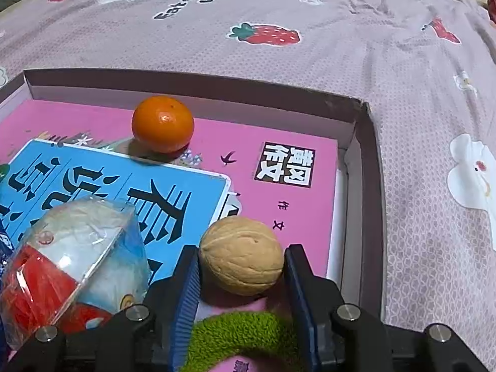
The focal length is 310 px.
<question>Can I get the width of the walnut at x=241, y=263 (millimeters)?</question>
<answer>Maybe 30 millimeters.</answer>
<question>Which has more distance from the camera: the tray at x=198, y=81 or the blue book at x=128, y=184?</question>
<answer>The tray lies farther out.</answer>
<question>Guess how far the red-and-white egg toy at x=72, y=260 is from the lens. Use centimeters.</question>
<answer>I'd say 8.5 centimeters.</answer>
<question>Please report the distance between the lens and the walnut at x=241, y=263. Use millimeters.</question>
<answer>99 millimeters from the camera.</answer>
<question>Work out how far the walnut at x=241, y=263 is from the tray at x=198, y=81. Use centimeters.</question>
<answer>The distance is about 14.0 centimeters.</answer>
